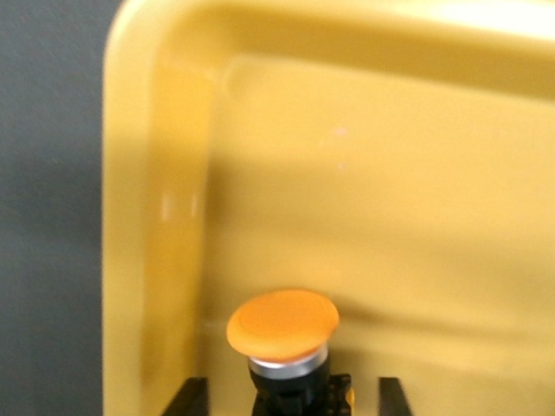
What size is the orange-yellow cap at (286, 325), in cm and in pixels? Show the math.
Physical span ≈ 3.7 cm
Edges: (228, 325), (337, 325)
Span in the image = 337 − 228 = 109 px
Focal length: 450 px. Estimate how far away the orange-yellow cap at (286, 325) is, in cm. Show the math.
Depth = focal length × physical span / span in the image = 450 × 3.7 / 109 = 15.3 cm
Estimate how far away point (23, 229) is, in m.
0.182
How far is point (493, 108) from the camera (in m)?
0.151
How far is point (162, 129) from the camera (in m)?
0.139
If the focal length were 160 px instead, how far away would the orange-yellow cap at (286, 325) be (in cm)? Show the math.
Depth = focal length × physical span / span in the image = 160 × 3.7 / 109 = 5.4 cm
